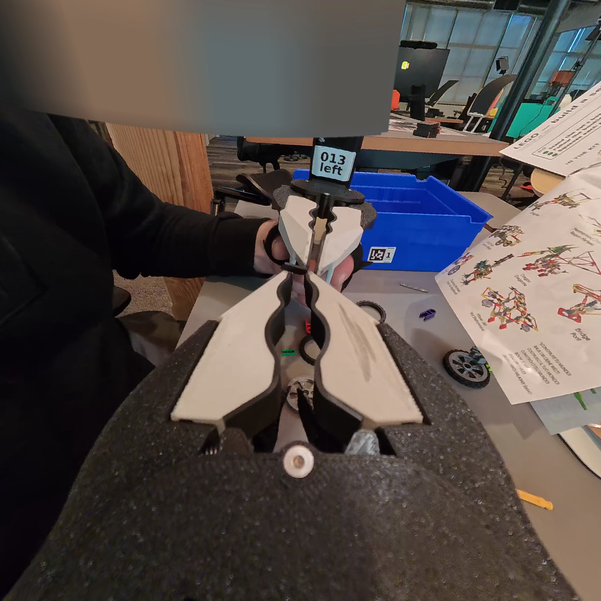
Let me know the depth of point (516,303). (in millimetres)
About 196 millimeters.
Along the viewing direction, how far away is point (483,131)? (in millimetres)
About 2824 millimeters.
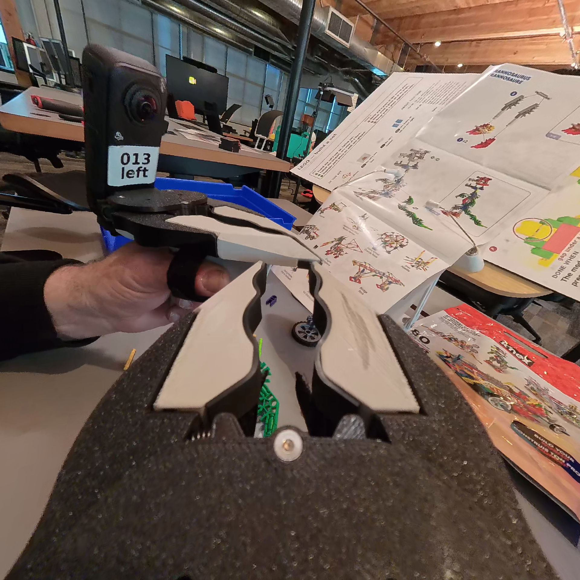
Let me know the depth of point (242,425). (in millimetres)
About 225 millimeters.
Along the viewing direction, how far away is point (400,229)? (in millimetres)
About 287 millimeters.
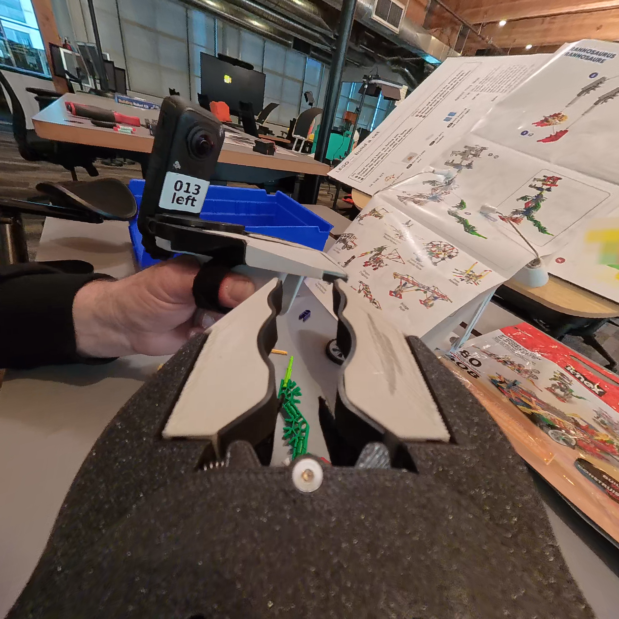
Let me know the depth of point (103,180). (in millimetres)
About 417 millimeters.
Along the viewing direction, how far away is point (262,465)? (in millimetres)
About 216 millimeters.
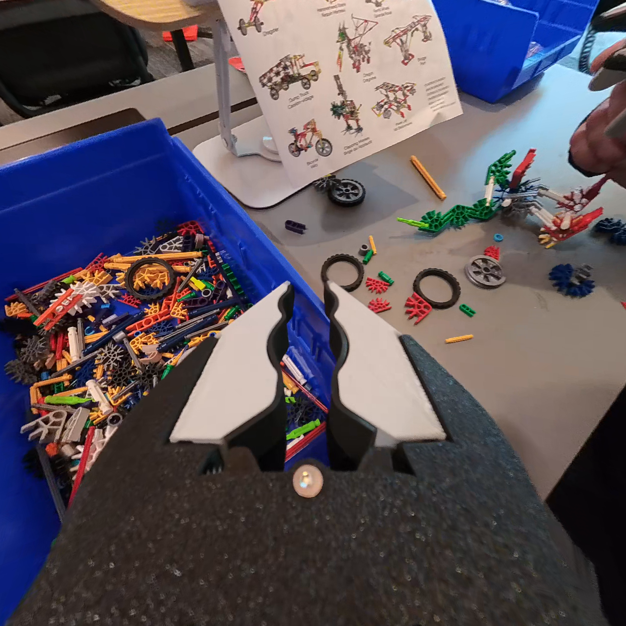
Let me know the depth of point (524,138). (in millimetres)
About 389 millimeters.
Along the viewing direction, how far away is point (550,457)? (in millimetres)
About 196 millimeters.
